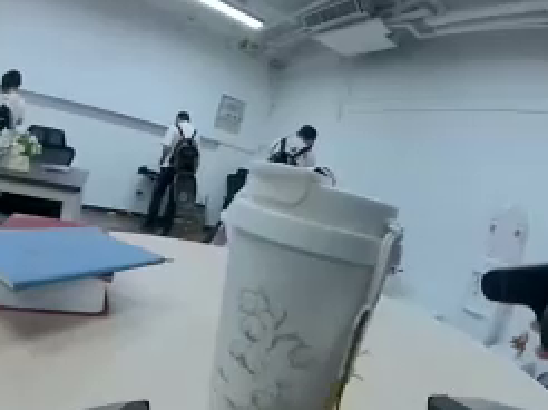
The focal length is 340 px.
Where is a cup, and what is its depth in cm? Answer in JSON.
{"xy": [286, 342], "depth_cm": 14.5}
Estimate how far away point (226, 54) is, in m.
5.06
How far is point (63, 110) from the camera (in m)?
3.89
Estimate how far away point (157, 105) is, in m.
4.67
